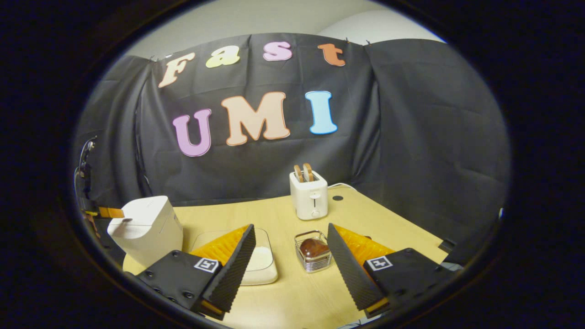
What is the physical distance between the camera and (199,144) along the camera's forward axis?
2.354 feet

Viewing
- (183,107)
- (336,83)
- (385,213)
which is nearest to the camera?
(385,213)

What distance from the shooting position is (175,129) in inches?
25.72

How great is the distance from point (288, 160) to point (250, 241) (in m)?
0.747

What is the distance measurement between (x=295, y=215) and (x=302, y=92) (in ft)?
2.544

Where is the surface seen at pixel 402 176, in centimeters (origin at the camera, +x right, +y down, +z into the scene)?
(75.1, 6.2, 79.6)

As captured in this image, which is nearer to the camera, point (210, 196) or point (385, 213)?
point (385, 213)

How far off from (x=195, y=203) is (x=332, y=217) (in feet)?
2.695

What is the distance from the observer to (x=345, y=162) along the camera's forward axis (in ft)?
2.918

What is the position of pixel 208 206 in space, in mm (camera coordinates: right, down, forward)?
(-456, 235, 677)

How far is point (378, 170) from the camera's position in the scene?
3.171ft

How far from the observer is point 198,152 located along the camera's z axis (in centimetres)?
72.7

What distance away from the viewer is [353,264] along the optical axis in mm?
71

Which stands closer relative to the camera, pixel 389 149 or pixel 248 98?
pixel 248 98

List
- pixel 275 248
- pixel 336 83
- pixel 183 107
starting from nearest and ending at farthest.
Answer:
pixel 275 248 → pixel 183 107 → pixel 336 83

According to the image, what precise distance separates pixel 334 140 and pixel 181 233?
0.941 metres

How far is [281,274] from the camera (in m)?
0.292

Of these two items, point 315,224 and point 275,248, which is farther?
point 315,224

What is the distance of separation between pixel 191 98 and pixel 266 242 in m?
0.936

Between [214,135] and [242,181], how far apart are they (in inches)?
13.62

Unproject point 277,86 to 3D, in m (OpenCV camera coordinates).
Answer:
(-0.092, -0.558, 0.743)

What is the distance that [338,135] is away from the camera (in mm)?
856

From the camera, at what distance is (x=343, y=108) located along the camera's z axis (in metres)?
0.843
